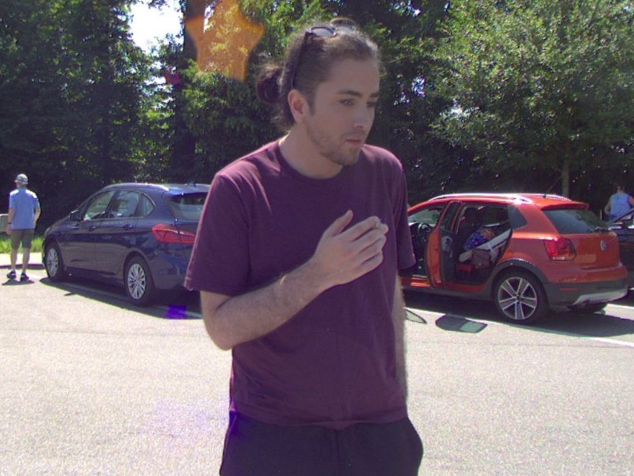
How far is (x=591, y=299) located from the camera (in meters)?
9.07

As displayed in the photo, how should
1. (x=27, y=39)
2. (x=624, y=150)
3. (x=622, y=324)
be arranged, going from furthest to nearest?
(x=27, y=39), (x=624, y=150), (x=622, y=324)

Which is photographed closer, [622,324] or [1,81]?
[622,324]

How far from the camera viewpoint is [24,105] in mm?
25280

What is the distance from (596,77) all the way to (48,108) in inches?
703

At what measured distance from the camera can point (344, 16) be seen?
62.2 inches

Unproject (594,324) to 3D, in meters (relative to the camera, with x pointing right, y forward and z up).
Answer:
(3.03, 8.97, -0.91)

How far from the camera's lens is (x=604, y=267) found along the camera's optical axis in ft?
29.5

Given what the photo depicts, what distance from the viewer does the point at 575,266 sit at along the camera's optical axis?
8757 millimetres

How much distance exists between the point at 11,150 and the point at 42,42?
5523 mm

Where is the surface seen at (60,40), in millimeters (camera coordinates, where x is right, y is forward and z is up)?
(-10090, 26564, 7499)

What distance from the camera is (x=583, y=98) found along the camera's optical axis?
1780 centimetres

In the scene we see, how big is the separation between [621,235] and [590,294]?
38.8 inches

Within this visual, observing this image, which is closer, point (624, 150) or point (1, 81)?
point (624, 150)

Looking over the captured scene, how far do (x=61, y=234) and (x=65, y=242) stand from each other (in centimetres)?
87

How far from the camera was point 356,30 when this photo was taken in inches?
62.2

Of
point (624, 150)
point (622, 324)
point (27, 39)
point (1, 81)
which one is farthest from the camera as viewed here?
point (27, 39)

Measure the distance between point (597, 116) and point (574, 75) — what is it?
102 centimetres

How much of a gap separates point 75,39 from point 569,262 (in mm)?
22198

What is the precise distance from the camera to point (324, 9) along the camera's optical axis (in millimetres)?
1552

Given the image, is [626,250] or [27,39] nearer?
[626,250]

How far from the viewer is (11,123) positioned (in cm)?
2471

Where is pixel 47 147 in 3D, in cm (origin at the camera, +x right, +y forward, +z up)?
(-1235, 3103, 393)
